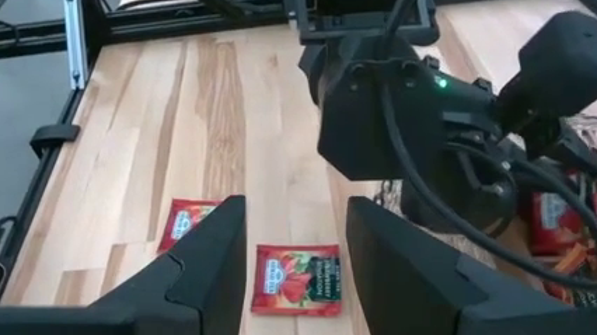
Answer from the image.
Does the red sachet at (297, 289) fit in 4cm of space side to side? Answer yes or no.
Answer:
no
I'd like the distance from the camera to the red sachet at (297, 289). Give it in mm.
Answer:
388mm
